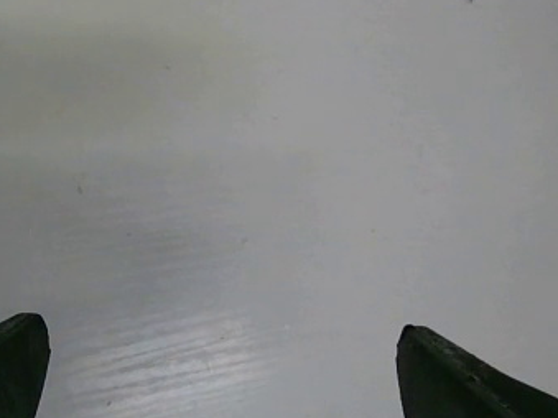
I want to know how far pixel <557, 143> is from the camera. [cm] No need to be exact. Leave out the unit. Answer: 42
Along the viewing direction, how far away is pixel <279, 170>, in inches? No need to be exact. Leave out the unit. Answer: 12
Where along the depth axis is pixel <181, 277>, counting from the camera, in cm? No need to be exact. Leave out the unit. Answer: 27
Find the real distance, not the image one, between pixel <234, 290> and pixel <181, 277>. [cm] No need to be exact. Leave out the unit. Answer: 3
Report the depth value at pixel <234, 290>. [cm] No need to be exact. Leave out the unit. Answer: 29
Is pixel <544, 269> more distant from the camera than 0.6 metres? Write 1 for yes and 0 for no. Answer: 0
